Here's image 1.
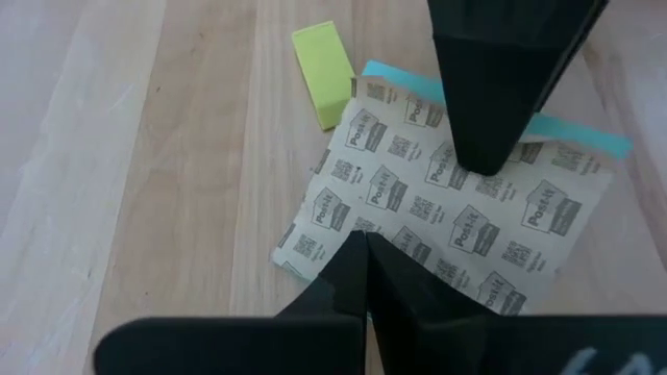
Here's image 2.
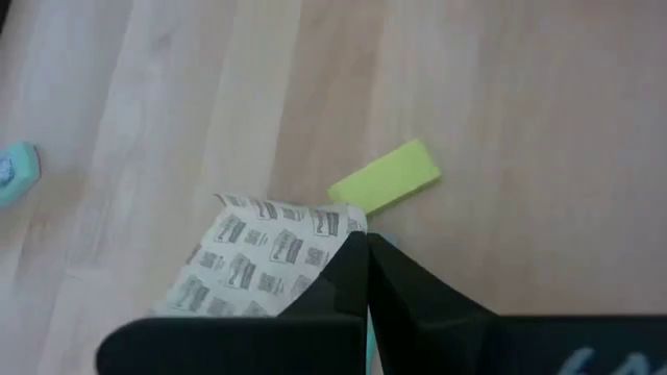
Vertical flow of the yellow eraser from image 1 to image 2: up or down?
down
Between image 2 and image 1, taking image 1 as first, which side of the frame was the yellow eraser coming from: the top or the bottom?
the top
